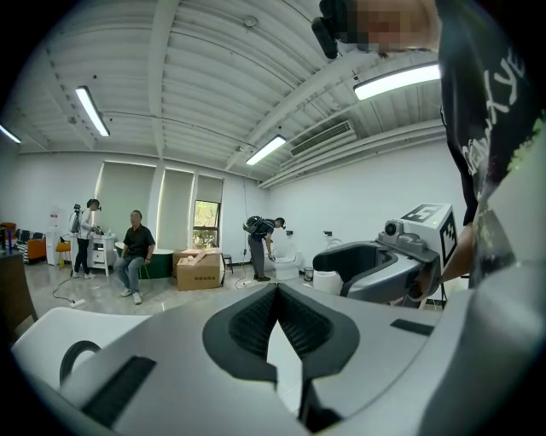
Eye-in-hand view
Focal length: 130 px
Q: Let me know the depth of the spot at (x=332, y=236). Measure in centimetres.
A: 265
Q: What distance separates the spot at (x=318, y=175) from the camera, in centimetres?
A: 304
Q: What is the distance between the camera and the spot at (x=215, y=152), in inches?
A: 115
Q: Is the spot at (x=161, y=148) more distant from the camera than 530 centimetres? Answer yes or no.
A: No.
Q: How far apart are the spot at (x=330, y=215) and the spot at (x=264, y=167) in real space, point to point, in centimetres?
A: 238
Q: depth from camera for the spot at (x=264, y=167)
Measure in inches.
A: 148
